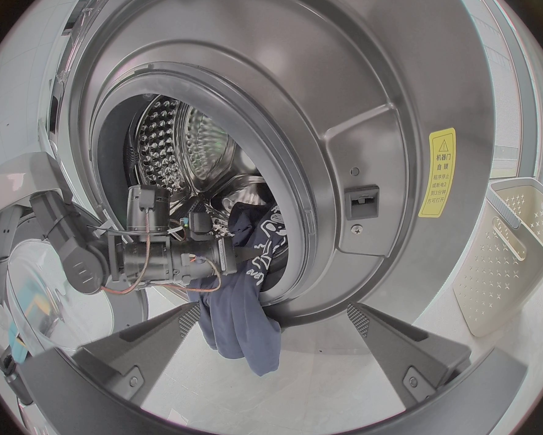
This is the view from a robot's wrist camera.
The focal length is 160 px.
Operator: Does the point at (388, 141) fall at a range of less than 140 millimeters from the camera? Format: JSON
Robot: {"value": true}
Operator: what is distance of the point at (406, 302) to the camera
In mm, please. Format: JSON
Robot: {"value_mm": 131}
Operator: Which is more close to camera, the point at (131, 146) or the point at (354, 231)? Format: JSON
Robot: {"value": "point at (354, 231)"}
